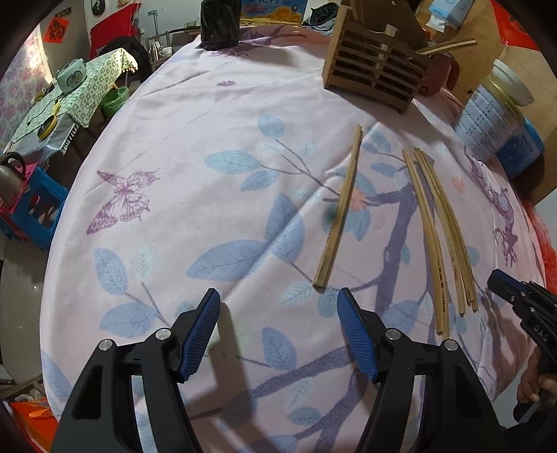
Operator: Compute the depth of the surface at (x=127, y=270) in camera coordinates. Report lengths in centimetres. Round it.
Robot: 12 centimetres
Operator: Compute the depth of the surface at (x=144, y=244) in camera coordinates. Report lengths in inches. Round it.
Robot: 5 inches
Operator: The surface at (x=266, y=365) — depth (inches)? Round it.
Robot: 4 inches
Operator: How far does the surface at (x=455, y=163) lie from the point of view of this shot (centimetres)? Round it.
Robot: 24 centimetres
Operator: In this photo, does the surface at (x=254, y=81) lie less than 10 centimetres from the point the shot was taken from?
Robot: no
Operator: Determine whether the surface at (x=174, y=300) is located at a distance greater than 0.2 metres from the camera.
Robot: no
